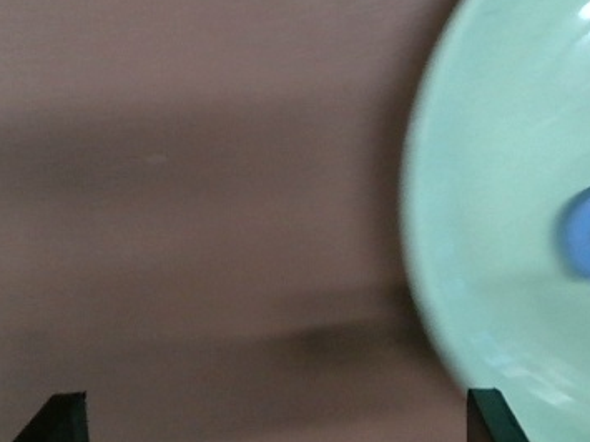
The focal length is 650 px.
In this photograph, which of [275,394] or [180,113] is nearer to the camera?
[180,113]

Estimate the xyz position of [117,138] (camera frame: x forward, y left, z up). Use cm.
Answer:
(19.9, 5.5, 2.6)

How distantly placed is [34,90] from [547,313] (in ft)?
0.575

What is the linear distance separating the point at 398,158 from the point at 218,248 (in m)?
0.064

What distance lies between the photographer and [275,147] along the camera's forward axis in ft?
0.652

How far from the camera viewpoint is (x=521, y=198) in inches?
7.73

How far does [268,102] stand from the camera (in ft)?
0.641

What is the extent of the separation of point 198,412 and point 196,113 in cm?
10.0

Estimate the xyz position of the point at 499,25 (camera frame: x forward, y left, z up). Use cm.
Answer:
(17.7, -5.8, 5.6)

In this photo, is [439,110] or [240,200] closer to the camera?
[439,110]

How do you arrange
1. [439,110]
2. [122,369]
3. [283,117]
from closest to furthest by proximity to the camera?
[439,110], [283,117], [122,369]

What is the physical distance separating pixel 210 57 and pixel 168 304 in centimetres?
8.1

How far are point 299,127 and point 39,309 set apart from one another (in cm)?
10.4

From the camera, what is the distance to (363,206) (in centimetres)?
20.3

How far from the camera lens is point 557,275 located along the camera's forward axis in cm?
20.3

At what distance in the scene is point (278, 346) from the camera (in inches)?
8.50

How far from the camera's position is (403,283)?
20.9 centimetres

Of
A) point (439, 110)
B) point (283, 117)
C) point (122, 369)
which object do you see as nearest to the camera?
point (439, 110)

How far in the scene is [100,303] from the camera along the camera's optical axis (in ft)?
0.700

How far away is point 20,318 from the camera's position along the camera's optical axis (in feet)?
0.707

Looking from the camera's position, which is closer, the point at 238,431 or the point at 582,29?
the point at 582,29

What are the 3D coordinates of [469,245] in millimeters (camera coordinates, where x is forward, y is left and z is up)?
(198, -54, -7)

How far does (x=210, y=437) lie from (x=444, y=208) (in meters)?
0.112
